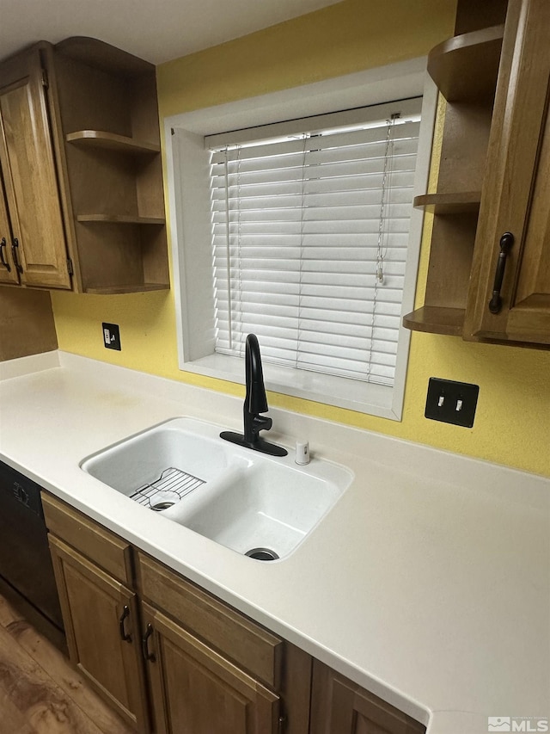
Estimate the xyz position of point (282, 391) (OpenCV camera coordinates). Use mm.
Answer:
(26, 90, 1409)

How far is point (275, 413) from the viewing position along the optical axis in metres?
1.43

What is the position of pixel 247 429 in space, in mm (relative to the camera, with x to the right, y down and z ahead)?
(-92, 212, 1326)

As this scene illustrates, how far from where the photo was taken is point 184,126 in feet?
4.50

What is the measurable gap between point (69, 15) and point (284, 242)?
0.87 metres

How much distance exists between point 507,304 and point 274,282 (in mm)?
958

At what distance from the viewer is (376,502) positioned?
1.05 metres

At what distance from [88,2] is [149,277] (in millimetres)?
840

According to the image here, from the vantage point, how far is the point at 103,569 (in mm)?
1095

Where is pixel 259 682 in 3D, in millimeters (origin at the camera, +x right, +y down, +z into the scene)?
(-31, 658, 816)

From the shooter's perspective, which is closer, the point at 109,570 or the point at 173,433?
the point at 109,570

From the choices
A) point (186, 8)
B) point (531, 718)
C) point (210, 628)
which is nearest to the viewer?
point (531, 718)

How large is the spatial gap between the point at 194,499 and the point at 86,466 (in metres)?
0.38

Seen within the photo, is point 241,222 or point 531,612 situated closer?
point 531,612

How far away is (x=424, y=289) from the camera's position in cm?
106

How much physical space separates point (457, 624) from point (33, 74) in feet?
6.18

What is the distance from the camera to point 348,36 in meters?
1.03

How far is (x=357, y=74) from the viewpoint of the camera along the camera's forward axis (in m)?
1.03

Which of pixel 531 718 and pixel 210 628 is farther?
pixel 210 628

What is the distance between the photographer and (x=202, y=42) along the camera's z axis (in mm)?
1218

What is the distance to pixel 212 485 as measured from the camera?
1.19 meters

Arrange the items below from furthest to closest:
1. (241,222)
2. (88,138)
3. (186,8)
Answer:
(241,222) > (88,138) > (186,8)

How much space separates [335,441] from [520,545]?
1.87 ft
